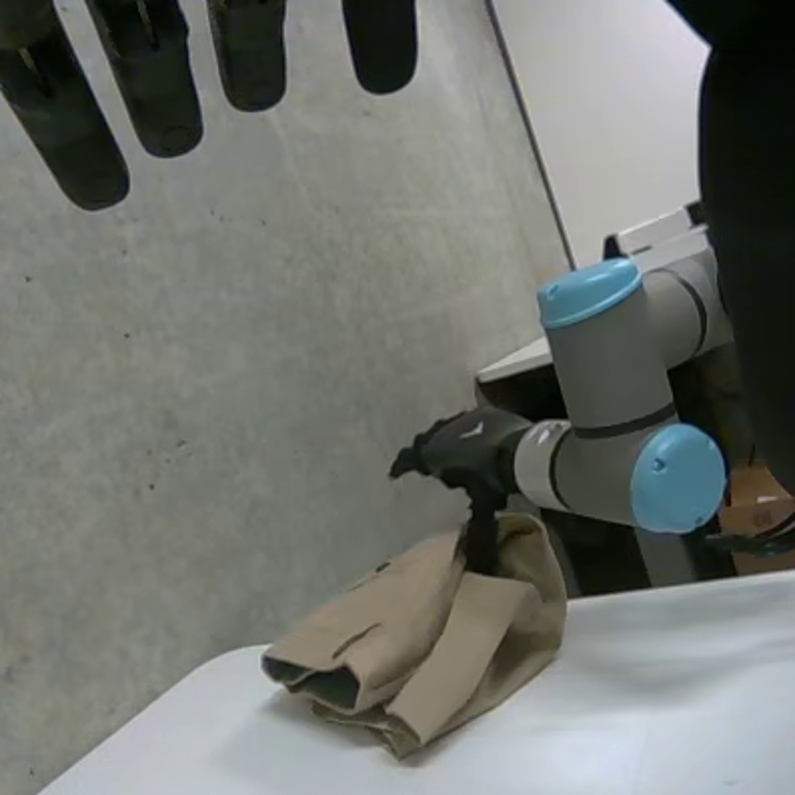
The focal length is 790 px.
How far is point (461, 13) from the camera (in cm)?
238.8
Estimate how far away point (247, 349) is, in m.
1.113
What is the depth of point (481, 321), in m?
1.903
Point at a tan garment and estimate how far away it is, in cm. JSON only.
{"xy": [427, 643], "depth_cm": 58.1}
